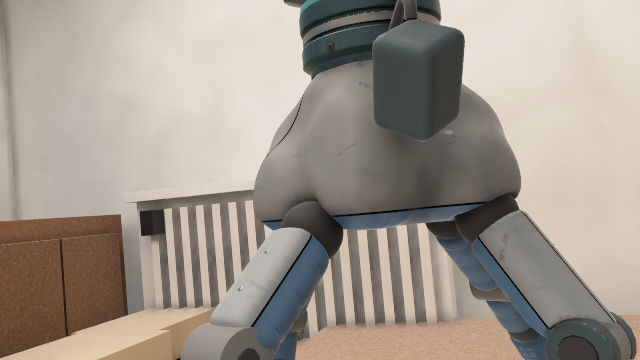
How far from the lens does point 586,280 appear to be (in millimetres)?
2012

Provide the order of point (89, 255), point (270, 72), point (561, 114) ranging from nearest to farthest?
point (561, 114), point (89, 255), point (270, 72)

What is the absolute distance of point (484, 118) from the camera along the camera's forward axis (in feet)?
0.704

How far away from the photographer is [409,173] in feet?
0.623

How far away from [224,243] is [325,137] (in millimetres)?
2080

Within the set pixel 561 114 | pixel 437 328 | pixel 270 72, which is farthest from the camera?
pixel 270 72

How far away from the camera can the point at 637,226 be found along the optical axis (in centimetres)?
196.4

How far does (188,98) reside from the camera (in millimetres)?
2543

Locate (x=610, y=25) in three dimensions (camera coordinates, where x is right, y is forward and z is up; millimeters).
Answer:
(1013, 2003, 539)

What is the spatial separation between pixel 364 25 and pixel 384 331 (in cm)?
179.3

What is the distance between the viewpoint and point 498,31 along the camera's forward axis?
2.124m

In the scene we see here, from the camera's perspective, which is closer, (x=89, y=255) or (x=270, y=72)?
(x=89, y=255)

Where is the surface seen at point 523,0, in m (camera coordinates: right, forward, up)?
(0.743, 2.098, 0.655)

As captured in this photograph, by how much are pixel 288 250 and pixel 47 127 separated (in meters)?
2.932

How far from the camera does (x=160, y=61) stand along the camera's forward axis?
2594 mm

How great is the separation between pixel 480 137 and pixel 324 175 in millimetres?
57

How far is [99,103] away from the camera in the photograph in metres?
2.698

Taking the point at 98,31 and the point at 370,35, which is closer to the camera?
the point at 370,35

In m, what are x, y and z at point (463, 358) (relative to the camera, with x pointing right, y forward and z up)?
(0.376, 1.507, -0.468)

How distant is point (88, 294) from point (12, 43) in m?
1.454

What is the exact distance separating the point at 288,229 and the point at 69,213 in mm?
2810

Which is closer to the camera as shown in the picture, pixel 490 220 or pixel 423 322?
pixel 490 220

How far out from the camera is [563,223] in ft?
6.692
